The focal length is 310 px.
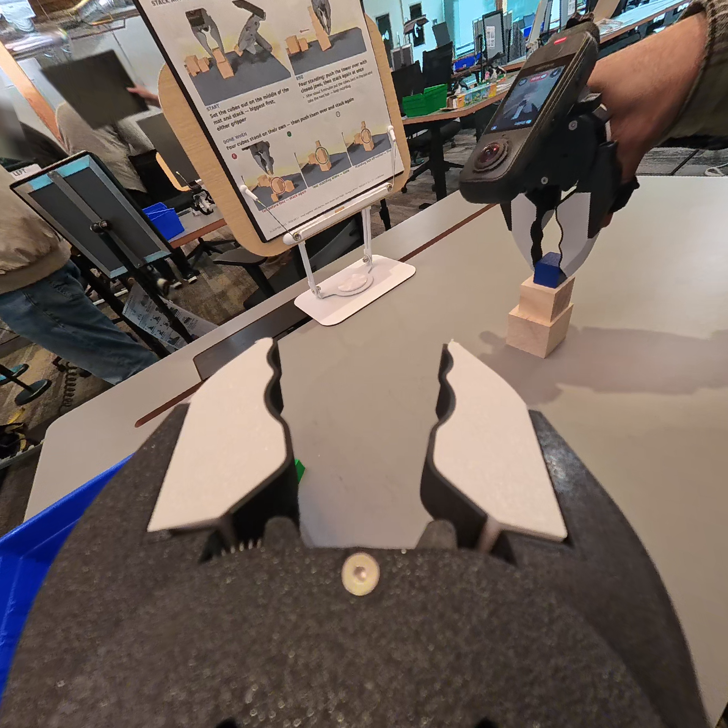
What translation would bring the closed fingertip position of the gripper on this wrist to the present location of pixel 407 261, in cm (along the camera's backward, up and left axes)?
(-50.3, 20.7, -9.3)

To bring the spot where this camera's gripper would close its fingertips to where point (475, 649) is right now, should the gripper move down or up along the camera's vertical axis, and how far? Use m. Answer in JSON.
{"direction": "down", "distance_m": 0.049}

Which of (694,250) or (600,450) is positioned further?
(694,250)

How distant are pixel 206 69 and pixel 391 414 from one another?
1.540 ft

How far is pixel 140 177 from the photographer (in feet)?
8.15

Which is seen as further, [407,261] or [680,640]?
[407,261]

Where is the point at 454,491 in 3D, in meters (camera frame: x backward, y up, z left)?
(-0.067, -0.028, -0.020)

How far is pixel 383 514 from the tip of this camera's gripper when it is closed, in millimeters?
216

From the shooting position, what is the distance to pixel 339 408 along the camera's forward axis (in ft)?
1.33

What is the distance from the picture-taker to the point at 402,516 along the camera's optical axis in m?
0.29

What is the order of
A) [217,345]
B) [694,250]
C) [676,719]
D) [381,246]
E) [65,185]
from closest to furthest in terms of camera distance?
[676,719], [694,250], [217,345], [381,246], [65,185]

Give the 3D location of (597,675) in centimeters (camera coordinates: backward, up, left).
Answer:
(-4.0, -4.1, -3.1)

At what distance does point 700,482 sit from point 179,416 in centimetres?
36.9

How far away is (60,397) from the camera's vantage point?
220.6 cm

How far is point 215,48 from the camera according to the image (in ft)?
1.19

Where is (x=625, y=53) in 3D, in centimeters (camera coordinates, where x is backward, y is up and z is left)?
(-21.9, 22.2, -18.8)

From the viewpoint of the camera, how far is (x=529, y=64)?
21.3cm

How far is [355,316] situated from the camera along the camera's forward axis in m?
0.55

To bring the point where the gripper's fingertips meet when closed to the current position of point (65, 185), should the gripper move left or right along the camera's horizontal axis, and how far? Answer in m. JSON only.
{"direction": "left", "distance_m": 0.838}

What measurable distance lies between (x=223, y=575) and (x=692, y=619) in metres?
0.30

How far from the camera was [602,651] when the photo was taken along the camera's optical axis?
0.04 metres

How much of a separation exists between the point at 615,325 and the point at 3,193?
150.8cm

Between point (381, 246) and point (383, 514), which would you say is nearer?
point (383, 514)

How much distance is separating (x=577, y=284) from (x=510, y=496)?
19.83 inches

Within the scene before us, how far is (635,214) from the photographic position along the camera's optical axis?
1.793 feet

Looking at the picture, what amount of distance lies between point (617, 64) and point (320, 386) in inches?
16.29

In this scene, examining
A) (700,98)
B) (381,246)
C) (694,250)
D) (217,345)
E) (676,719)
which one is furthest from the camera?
(381,246)
